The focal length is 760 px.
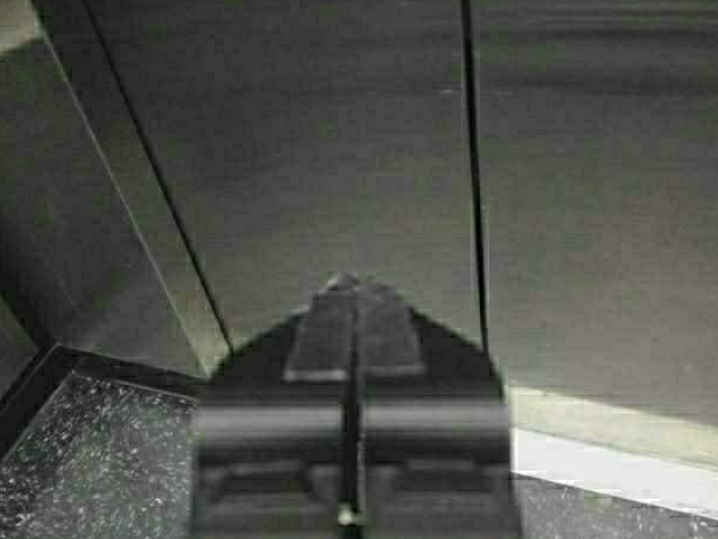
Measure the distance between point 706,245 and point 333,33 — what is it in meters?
0.377

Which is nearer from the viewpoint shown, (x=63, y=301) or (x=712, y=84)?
(x=712, y=84)

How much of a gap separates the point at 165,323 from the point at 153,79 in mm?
472

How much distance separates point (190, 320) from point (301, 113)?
477 millimetres

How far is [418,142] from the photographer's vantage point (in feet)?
2.290

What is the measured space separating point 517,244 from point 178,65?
373 millimetres

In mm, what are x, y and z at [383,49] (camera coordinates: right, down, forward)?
(20, -185, 633)

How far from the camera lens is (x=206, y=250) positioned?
0.960 m

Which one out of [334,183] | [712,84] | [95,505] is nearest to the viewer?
[712,84]

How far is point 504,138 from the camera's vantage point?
658 millimetres

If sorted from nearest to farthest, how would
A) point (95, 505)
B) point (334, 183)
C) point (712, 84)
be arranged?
point (712, 84)
point (334, 183)
point (95, 505)

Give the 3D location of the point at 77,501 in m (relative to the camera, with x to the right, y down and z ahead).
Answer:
(-0.418, 0.346, 1.154)

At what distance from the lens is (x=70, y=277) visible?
1.141 m

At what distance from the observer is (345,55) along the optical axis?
2.141 ft

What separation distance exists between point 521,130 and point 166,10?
336 mm

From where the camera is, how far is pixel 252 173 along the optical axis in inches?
32.13

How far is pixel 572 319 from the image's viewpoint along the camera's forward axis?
80.9 centimetres

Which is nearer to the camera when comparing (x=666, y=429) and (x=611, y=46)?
(x=611, y=46)

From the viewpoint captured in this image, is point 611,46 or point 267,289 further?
point 267,289

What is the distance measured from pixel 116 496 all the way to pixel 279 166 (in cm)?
63.4

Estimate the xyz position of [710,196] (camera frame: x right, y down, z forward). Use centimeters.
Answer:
(29.3, -6.1, 62.2)

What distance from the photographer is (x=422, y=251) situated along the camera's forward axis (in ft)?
2.672

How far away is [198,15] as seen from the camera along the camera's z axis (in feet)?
2.225
